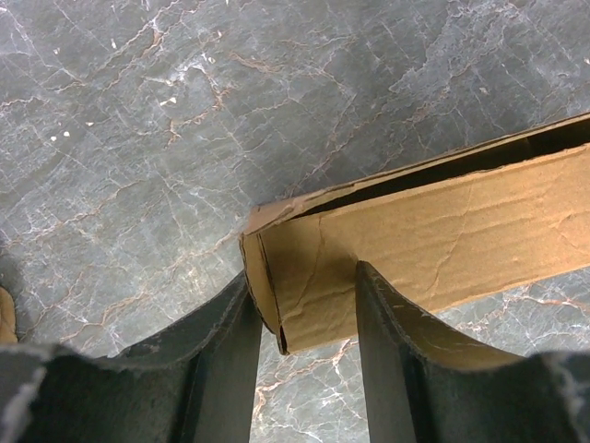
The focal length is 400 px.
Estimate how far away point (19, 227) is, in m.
0.217
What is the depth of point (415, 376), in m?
0.062
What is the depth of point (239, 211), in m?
0.231
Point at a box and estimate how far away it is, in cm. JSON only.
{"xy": [567, 196], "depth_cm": 15.2}
